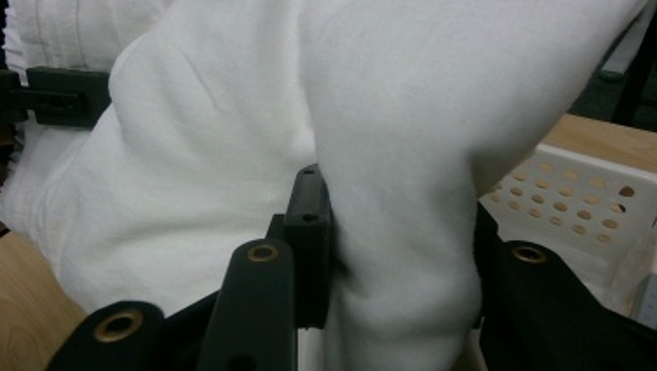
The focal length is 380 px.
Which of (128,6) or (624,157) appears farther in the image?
(624,157)

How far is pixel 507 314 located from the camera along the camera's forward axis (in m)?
0.065

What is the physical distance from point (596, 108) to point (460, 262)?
1.390m

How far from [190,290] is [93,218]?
5.6cm

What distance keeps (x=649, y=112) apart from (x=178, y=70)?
1317 mm

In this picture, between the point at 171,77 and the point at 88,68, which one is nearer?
the point at 171,77

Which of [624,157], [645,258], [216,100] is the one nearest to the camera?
[216,100]

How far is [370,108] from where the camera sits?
7.1cm

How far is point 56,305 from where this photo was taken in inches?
14.05

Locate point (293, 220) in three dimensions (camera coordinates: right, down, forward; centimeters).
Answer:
(-0.7, 0.7, 8.0)

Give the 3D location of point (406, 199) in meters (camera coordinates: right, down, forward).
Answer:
(0.015, 0.003, 0.070)

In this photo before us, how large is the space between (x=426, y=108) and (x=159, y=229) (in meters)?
0.088

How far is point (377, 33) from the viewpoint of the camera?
7.2 centimetres

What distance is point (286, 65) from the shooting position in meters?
0.098

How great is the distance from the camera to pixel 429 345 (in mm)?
78

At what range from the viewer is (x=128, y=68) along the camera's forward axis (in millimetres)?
137

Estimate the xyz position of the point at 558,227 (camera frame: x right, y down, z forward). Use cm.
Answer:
(16.8, 3.0, 27.2)

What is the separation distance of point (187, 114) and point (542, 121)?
0.092 meters

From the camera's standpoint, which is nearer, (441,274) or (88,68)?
(441,274)

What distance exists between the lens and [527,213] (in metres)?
0.284

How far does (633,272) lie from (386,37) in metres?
0.224

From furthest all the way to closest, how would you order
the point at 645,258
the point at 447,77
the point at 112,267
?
the point at 645,258
the point at 112,267
the point at 447,77

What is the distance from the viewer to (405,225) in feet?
0.237
